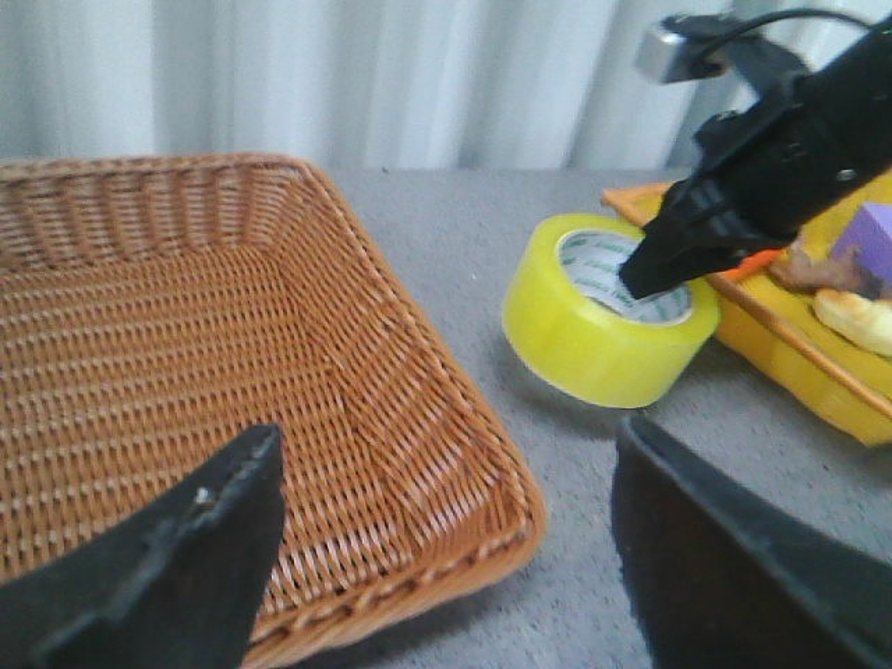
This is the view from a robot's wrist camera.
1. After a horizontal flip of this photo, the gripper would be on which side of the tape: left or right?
Right.
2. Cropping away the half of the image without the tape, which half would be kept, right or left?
Right.
